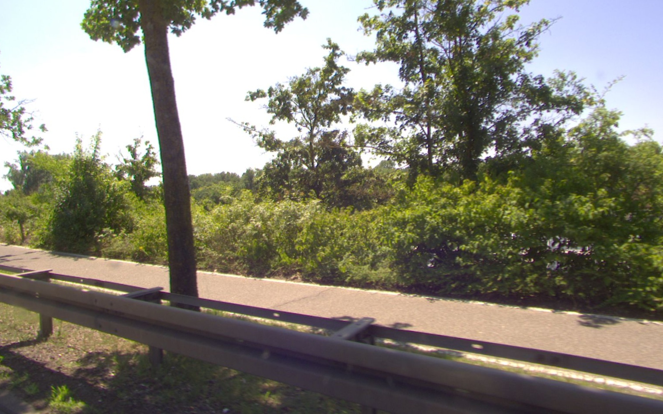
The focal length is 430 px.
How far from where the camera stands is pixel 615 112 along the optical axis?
5471 millimetres

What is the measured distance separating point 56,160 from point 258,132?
9.00m

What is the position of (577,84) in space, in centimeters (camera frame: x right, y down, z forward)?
(364, -174, 633)

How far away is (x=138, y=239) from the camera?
10.2m

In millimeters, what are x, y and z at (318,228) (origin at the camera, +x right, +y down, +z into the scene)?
(-227, 366, 7491)

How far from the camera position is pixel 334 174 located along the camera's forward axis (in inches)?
721

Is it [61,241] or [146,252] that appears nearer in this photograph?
[146,252]

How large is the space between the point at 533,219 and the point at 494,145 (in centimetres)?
289

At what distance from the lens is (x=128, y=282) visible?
24.9 ft

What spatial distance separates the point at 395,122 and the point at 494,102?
1944 mm

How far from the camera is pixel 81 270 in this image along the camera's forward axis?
883 cm

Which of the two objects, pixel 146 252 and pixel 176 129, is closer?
pixel 176 129

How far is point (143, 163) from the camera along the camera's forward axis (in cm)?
1921

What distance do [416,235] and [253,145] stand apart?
11166 mm

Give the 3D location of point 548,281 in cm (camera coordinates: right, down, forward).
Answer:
(261, 86, 517)

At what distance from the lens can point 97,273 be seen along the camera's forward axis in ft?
27.8

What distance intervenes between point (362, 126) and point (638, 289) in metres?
6.40

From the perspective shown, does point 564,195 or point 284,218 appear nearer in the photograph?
point 564,195

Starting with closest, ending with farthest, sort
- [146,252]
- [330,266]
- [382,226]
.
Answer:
[330,266], [382,226], [146,252]

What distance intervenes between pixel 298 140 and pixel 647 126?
11710mm

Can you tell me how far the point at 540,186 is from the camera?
5953 millimetres

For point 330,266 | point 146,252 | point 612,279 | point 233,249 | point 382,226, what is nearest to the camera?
point 612,279

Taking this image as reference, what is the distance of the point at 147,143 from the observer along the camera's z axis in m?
19.3
